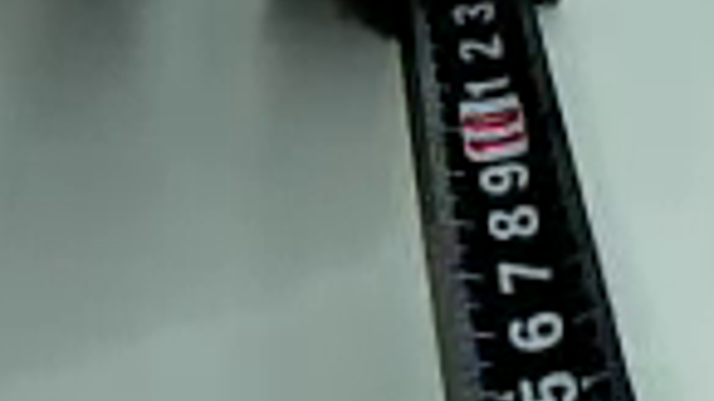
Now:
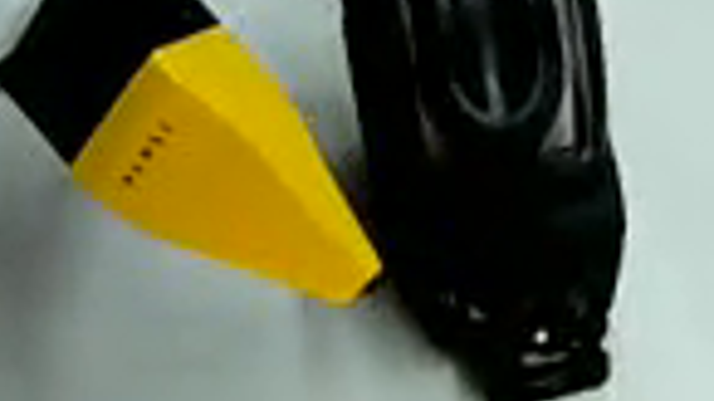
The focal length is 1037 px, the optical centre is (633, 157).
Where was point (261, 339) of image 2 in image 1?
[240, 33]
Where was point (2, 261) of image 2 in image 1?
out of view
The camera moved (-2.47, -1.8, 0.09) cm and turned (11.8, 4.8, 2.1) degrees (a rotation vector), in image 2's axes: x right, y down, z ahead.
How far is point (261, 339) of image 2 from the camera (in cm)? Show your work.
Same point in image 1: (240, 33)
Lens distortion: too large to triangulate
Depth ≈ 20.1 cm
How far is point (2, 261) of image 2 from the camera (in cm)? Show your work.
Same point in image 1: out of view, so can't triangulate
Depth ≈ 21.5 cm
